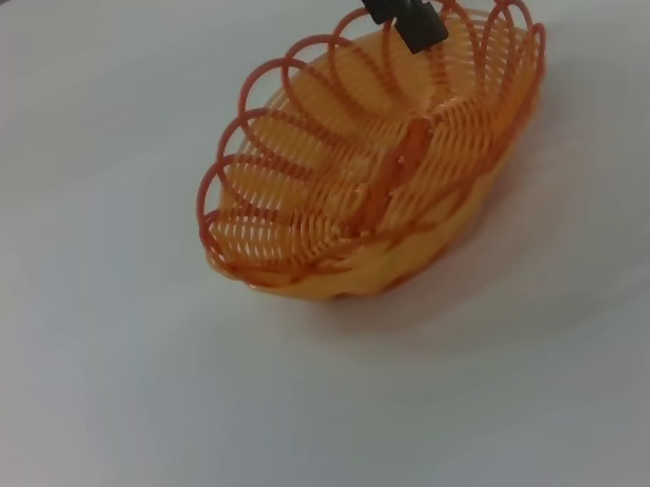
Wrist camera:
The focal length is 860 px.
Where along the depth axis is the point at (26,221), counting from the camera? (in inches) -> about 20 in
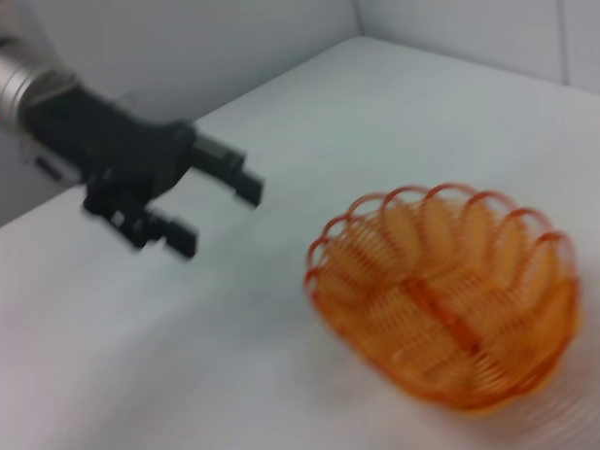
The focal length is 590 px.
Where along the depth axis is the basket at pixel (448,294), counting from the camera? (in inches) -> about 15 in
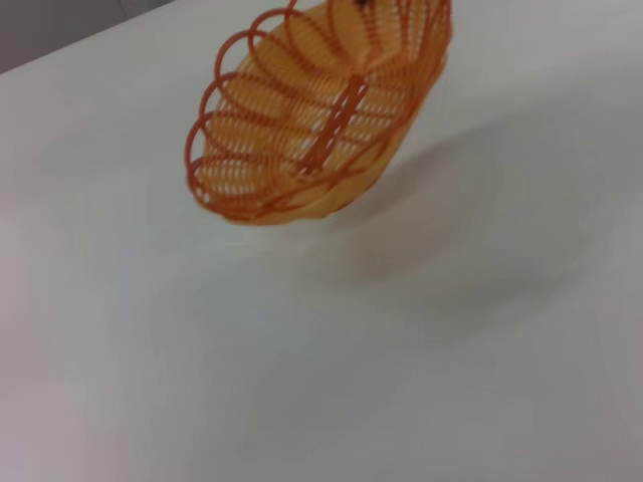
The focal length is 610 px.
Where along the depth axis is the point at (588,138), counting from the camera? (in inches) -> about 14 in
